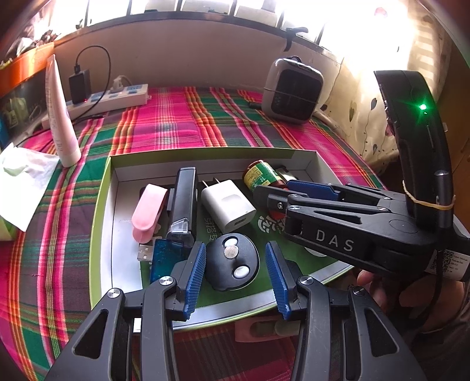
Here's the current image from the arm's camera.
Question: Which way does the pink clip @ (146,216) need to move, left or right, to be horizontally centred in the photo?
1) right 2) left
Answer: 1

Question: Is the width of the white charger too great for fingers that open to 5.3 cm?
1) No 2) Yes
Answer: 1

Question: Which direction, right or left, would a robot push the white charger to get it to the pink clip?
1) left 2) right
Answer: 1

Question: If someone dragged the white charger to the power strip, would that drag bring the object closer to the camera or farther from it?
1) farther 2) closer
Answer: 1

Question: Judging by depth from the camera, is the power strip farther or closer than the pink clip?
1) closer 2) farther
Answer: 2

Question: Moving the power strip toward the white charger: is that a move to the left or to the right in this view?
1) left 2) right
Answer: 2

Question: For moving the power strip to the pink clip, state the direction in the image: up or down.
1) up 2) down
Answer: 2

